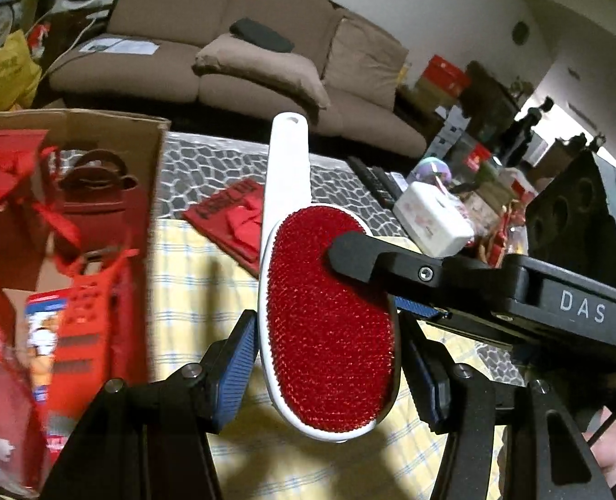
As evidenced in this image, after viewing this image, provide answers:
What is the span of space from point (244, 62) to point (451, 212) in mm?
819

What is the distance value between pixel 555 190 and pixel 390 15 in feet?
6.821

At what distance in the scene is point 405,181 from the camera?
78.4 cm

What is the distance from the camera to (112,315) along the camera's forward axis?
0.499 feet

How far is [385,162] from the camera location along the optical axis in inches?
56.15

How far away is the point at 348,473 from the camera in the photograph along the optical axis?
0.221 m

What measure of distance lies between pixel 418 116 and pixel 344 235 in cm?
175.7

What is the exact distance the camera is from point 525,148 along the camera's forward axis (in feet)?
7.950

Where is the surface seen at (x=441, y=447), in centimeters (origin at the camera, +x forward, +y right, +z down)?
(27.4, 17.1, 26.6)

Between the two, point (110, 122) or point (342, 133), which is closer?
point (110, 122)

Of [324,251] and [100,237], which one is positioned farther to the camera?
[100,237]

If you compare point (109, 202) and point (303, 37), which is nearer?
point (109, 202)

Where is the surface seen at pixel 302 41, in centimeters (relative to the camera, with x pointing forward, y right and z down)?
(124.5, -5.0, -115.6)

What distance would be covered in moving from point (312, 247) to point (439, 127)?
176.7 centimetres

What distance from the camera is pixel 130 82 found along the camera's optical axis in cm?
65.9

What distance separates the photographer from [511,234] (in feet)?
1.964

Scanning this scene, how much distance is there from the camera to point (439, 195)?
600 millimetres

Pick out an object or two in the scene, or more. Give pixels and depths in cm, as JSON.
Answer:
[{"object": "sofa", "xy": [236, 92], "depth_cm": 84.7}, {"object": "lint brush", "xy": [329, 328], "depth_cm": 10.4}, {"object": "yellow checked cloth", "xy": [193, 278], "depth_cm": 30.6}]
